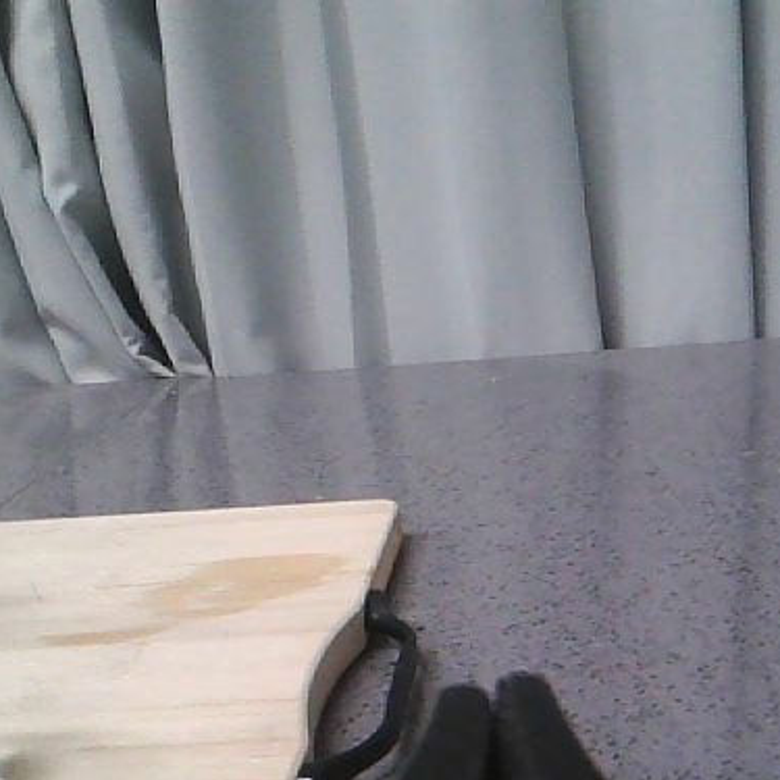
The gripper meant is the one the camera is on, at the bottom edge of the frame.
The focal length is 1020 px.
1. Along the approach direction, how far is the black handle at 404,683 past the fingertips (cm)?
17.3 centimetres
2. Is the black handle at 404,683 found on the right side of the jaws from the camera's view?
nope
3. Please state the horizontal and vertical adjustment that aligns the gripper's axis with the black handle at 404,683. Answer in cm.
2.8 centimetres to the left; 9.9 centimetres down
